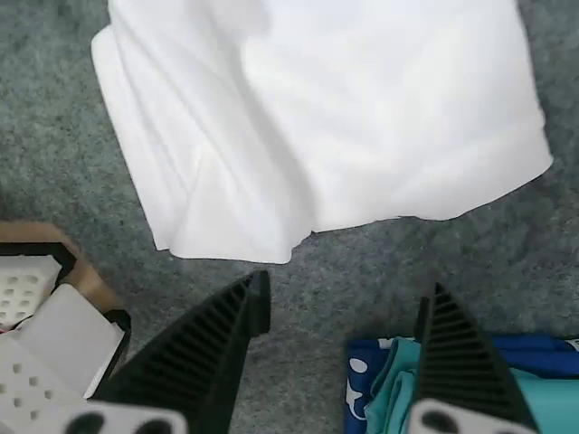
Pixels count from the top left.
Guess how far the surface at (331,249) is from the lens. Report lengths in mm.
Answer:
237 millimeters from the camera.
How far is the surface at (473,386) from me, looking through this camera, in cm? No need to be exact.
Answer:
It's 8 centimeters away.
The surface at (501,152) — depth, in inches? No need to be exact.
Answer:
8 inches, roughly.
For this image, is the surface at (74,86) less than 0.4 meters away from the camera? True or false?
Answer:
true
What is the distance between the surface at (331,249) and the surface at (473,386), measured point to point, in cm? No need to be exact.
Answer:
It's about 16 centimeters.
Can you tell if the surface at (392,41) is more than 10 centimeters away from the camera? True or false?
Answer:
true
